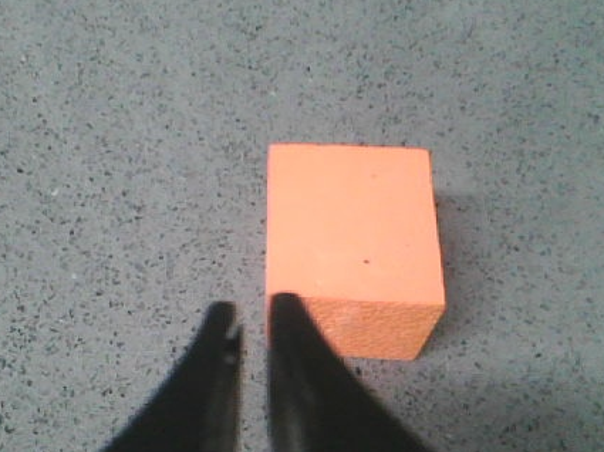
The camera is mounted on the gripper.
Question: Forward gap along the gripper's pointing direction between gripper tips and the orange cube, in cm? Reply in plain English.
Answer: The approach-axis offset between the TCP and the orange cube is 12.8 cm.

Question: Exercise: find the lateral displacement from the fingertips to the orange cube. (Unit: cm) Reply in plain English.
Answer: Laterally, the orange cube lies away from the gripper tips by 3.2 cm to the right.

